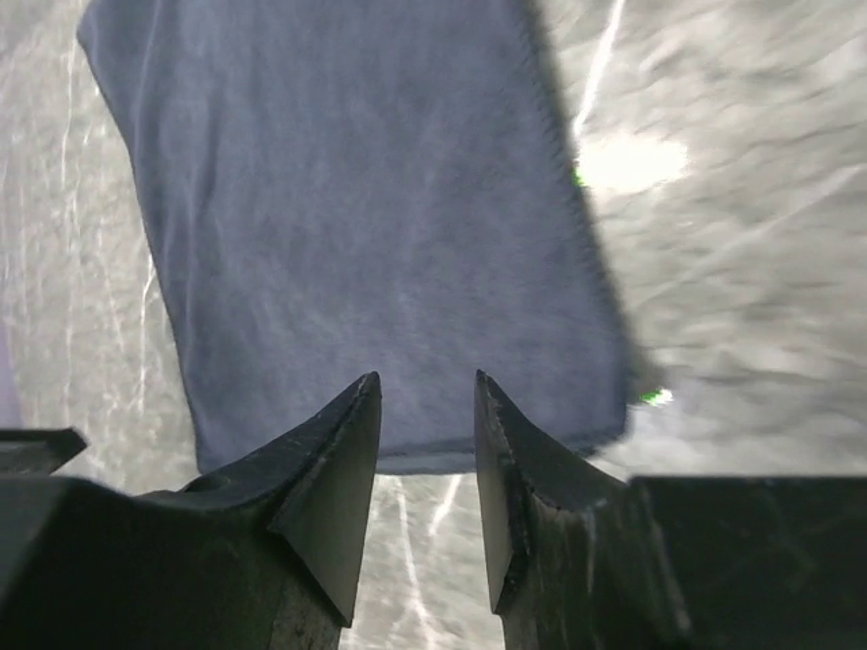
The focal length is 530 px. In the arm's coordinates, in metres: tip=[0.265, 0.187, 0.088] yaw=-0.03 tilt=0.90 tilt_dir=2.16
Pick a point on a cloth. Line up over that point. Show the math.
Cloth: at (362, 203)
Going straight down, the gripper lands at: (547, 341)
Error right in the picture ≈ -0.094 m
Error up in the picture ≈ 0.055 m
Picture right, in the arm's axes = (cos(yaw), sin(yaw)) = (cos(-0.03), sin(-0.03)) = (1.000, -0.030)
Picture up, in the arm's axes = (-sin(yaw), cos(yaw)) = (0.030, 1.000)
Move = error right × picture right + error up × picture up = -0.094 × (1.000, -0.030) + 0.055 × (0.030, 1.000) = (-0.092, 0.058) m
Goal = tip + move = (0.265, 0.187) + (-0.092, 0.058) = (0.173, 0.245) m
Length of the move = √((-0.092)² + 0.058²) = 0.109 m
Lined up before the move (within 0.02 m)? 0.109 ≥ 0.02, so no
